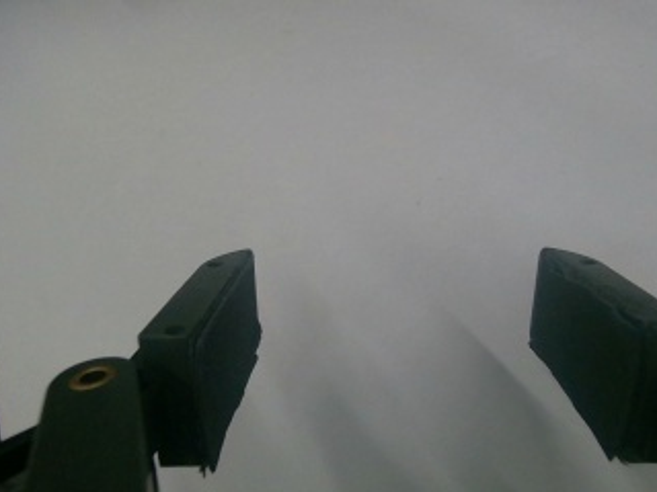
How far do you reckon the surface at (x=274, y=386) is from the surface at (x=210, y=462)? No need to be exact. -> 6 centimeters
How far is the surface at (x=175, y=283) located from the surface at (x=218, y=203)? No need to be exact. -> 3 centimeters
Which is closest to the camera between the surface at (x=384, y=353) and the surface at (x=175, y=283)? -> The surface at (x=384, y=353)
From where this photo was taken, how far away is the surface at (x=218, y=203)? No need to be exact. -> 17 centimeters
